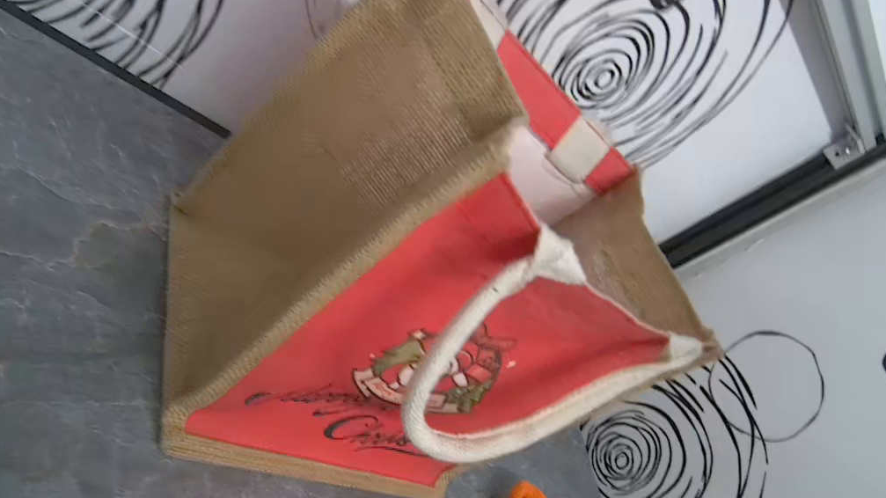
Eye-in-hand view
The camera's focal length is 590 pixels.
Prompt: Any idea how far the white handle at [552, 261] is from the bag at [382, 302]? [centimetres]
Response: 8.4 centimetres

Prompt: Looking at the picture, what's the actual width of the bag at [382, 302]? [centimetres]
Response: 23.8 centimetres

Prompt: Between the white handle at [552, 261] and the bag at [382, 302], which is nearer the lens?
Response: the white handle

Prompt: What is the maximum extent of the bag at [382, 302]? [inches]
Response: 13.2 inches

